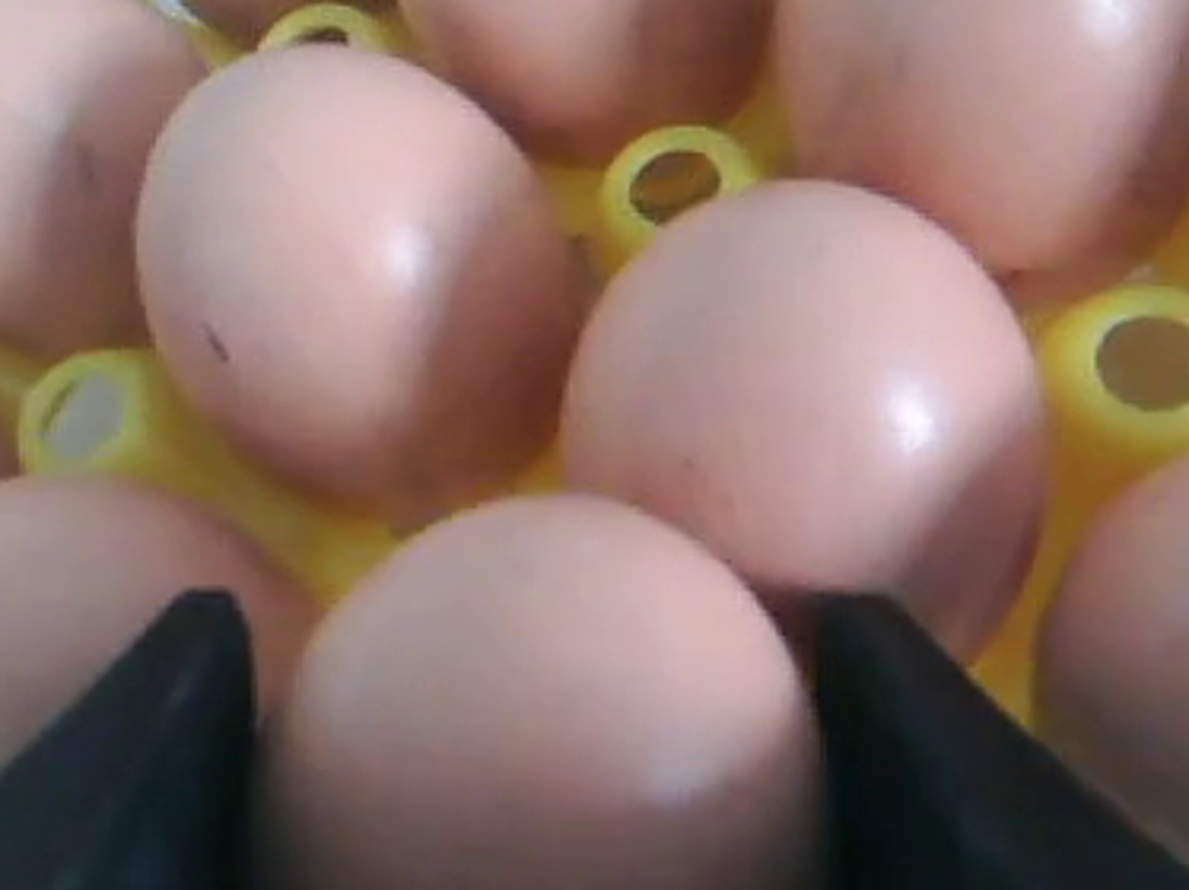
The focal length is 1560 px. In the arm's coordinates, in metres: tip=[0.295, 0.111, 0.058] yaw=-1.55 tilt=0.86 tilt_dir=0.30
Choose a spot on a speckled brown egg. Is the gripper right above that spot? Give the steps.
Speckled brown egg: pixel (4, 87)
Spot straight below the gripper: (540, 706)
Error right in the picture ≈ -0.060 m
Error up in the picture ≈ 0.067 m
Picture right, in the arm's axes = (cos(yaw), sin(yaw)) = (cos(-1.55), sin(-1.55)) = (0.021, -1.000)
Picture up, in the arm's axes = (-sin(yaw), cos(yaw)) = (1.000, 0.021)
Move = error right × picture right + error up × picture up = -0.060 × (0.021, -1.000) + 0.067 × (1.000, 0.021) = (0.066, 0.061) m
Target = tip + move = (0.295, 0.111) + (0.066, 0.061) = (0.361, 0.172) m
Length of the move = √(0.066² + 0.061²) = 0.090 m
Lined up (within 0.02 m)? 0.090 ≥ 0.02, so no
